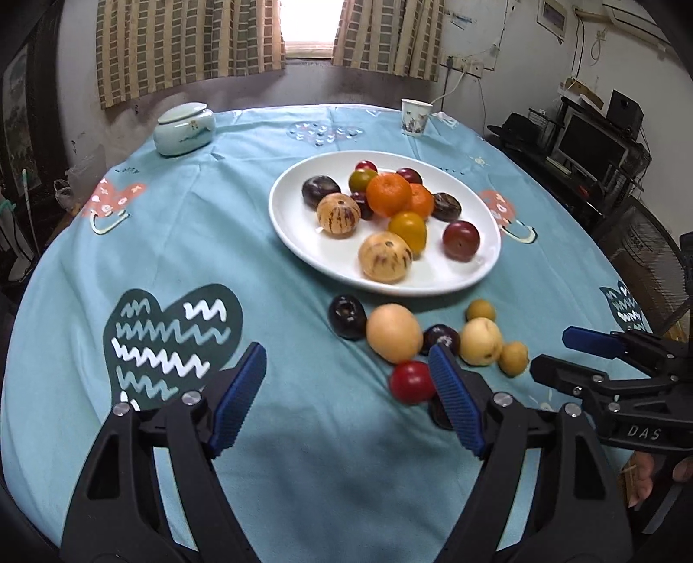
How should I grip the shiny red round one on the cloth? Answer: Gently, low force, don't squash it.
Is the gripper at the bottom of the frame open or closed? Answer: It's open, with its two jaws well apart.
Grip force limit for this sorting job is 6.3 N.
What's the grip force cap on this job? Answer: The grip force cap is 6.3 N.
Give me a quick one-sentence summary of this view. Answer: A wrist-view gripper faces a table with a blue patterned cloth, a white plate of mixed round produce, more round produce in front of it, a lidded jar and a paper cup, with a second gripper at the right.
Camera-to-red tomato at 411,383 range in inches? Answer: Roughly 6.1 inches.
